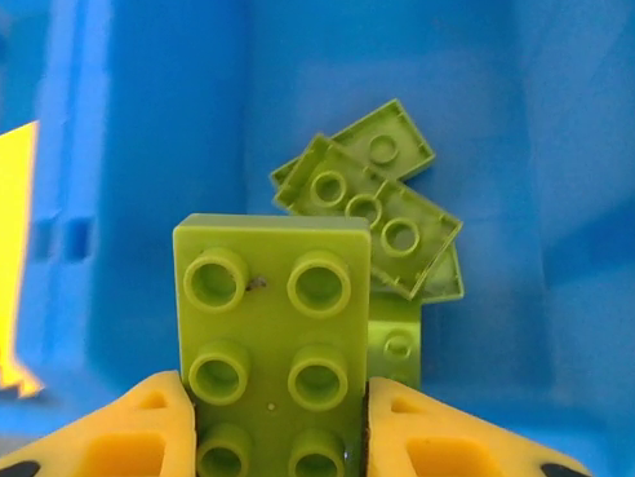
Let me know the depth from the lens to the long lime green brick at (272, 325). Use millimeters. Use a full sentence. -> The long lime green brick at (272, 325) is at a depth of 81 mm.
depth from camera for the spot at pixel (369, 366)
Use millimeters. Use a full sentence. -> The spot at pixel (369, 366) lies at roughly 184 mm from the camera.
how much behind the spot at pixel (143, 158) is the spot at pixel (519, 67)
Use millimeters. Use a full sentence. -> Along the optical axis, the spot at pixel (519, 67) is offset behind the spot at pixel (143, 158) by 71 mm.
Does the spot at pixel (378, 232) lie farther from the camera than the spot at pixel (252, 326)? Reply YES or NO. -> YES.
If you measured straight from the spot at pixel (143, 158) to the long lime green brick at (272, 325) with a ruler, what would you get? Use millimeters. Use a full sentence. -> distance from the spot at pixel (143, 158) to the long lime green brick at (272, 325) is roughly 90 mm
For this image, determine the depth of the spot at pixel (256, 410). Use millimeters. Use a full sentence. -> The spot at pixel (256, 410) lies at roughly 84 mm from the camera.
